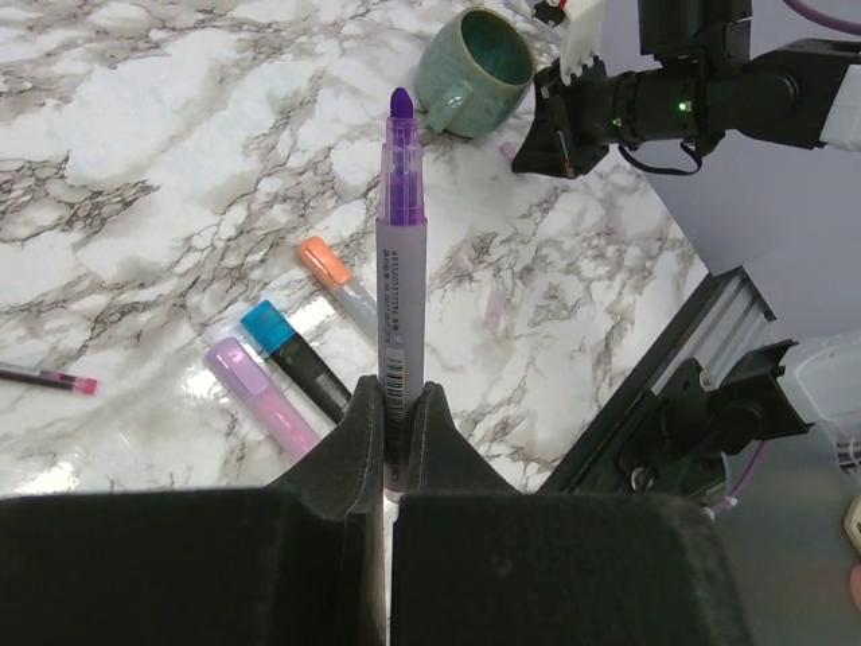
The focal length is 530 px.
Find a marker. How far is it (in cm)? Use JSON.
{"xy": [401, 225], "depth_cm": 10.8}
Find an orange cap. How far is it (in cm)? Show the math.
Pixel: (315, 255)
Edges: (304, 241), (342, 283)
Size in pixels = sqrt((342 - 304)^2 + (283 - 241)^2) = 57 px
Physical size ≈ 4.3 cm
Distance from the camera = focal length * physical size / size in pixels = 530 * 4.3 / 57 = 40.0 cm
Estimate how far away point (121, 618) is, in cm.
2.9
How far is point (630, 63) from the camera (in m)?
0.694
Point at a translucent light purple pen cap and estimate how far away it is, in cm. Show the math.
Pixel: (237, 370)
Edges: (249, 408), (274, 386)
Size in pixels = sqrt((274 - 249)^2 + (408 - 386)^2) = 33 px
Physical size ≈ 2.2 cm
Distance from the camera = focal length * physical size / size in pixels = 530 * 2.2 / 33 = 35.3 cm
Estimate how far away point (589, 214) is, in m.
0.623
